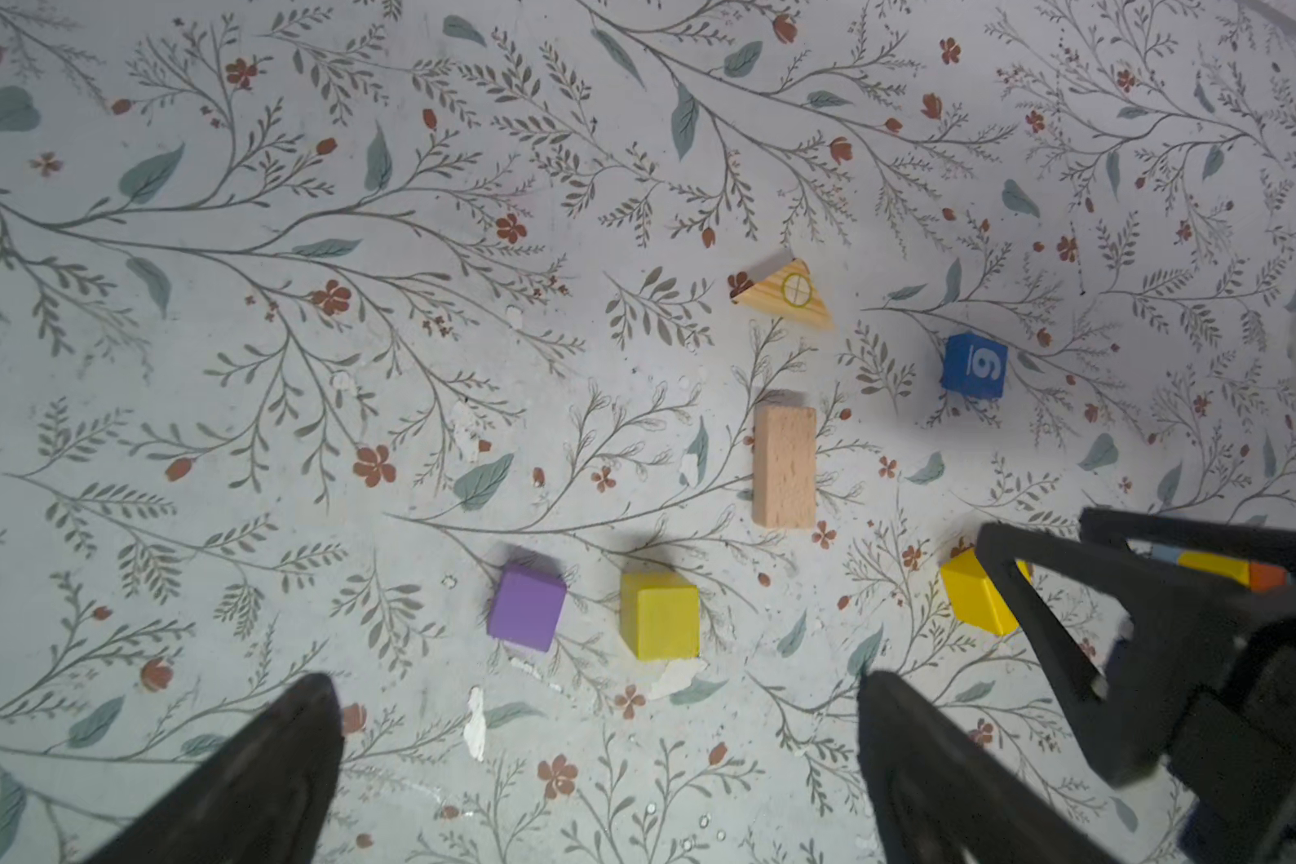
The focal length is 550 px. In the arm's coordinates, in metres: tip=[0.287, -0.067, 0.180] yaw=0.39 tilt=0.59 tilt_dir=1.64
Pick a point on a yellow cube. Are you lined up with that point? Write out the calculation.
Yellow cube: at (659, 597)
Going straight down, the gripper lands at: (525, 539)
Error right in the image: about 0.059 m
Error up in the image: about -0.022 m
Image right, in the arm's axes = (cos(yaw), sin(yaw)) = (cos(0.39), sin(0.39)) = (0.925, 0.380)
Image up, in the arm's axes = (-sin(yaw), cos(yaw)) = (-0.380, 0.925)
Move = error right * image right + error up * image up = 0.059 * (0.925, 0.380) + (-0.022) * (-0.380, 0.925) = (0.063, 0.002) m
Target = tip + move = (0.287, -0.067) + (0.063, 0.002) = (0.350, -0.065) m
Length of the move = sqrt(0.063^2 + 0.002^2) = 0.063 m
Lined up (within 0.02 m)? 0.063 >= 0.02, so no
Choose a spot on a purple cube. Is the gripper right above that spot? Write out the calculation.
Purple cube: at (528, 604)
Going straight down, the gripper lands at: (525, 539)
Error right in the image: about 0.001 m
Error up in the image: about -0.025 m
Image right, in the arm's axes = (cos(yaw), sin(yaw)) = (cos(0.39), sin(0.39)) = (0.925, 0.380)
Image up, in the arm's axes = (-sin(yaw), cos(yaw)) = (-0.380, 0.925)
Move = error right * image right + error up * image up = 0.001 * (0.925, 0.380) + (-0.025) * (-0.380, 0.925) = (0.010, -0.023) m
Target = tip + move = (0.287, -0.067) + (0.010, -0.023) = (0.297, -0.090) m
Length of the move = sqrt(0.010^2 + (-0.023)^2) = 0.025 m
Lined up (within 0.02 m)? 0.025 >= 0.02, so no
